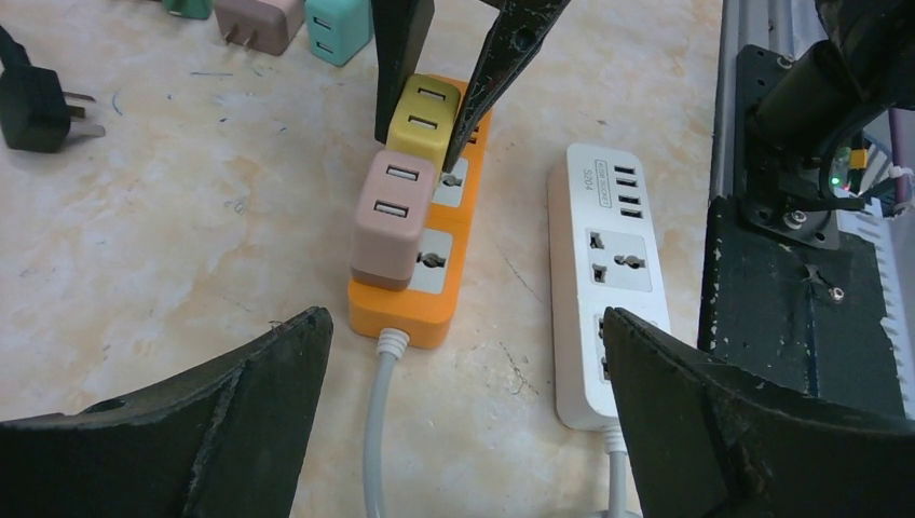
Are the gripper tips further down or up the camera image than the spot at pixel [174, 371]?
up
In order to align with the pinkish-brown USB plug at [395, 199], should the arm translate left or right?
left
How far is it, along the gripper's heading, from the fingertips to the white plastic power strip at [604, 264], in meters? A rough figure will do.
0.07 meters
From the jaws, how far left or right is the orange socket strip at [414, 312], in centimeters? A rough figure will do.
left 2 centimeters
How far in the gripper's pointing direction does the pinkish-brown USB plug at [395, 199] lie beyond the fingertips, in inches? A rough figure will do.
2 inches
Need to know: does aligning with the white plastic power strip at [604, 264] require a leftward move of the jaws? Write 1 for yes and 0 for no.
0
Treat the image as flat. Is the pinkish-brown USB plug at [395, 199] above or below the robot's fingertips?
above
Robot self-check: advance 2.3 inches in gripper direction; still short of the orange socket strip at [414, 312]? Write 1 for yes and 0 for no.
0
